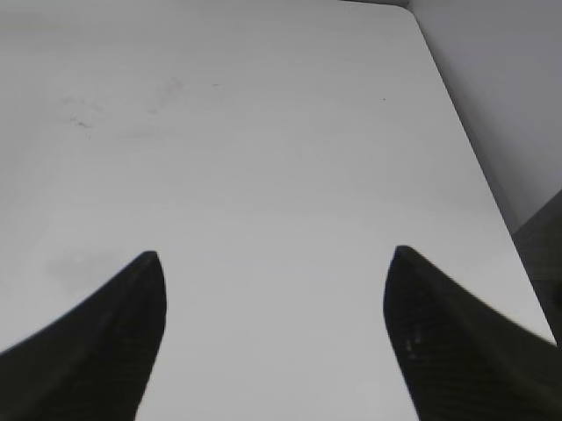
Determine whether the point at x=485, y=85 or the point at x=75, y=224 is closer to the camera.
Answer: point at x=75, y=224
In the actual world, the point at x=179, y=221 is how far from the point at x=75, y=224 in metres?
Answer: 0.083
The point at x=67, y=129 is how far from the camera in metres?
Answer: 0.420
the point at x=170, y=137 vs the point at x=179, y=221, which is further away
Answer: point at x=170, y=137
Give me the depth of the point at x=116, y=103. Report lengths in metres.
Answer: 0.450
